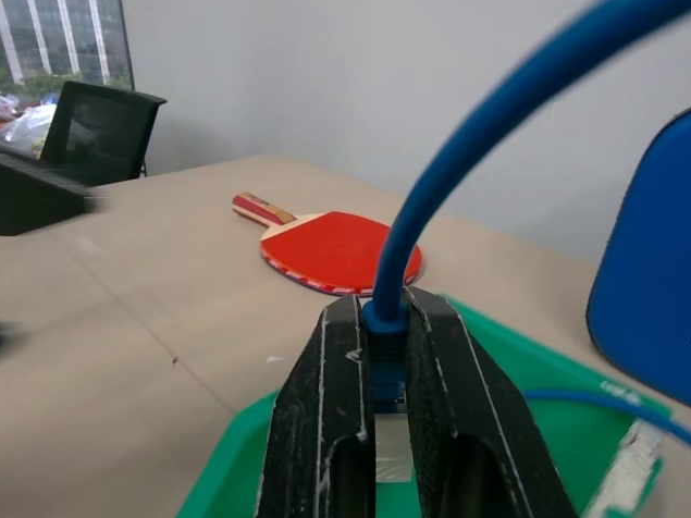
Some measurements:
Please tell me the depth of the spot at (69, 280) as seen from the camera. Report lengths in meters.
0.388 m from the camera.
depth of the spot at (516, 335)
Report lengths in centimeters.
Looks like 23.3 cm.
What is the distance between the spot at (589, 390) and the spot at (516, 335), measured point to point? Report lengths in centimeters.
~4.2 cm
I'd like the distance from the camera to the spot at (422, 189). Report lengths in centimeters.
6.5 cm or so.
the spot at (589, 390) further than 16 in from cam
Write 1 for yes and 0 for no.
0
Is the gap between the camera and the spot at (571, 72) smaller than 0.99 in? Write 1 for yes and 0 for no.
0
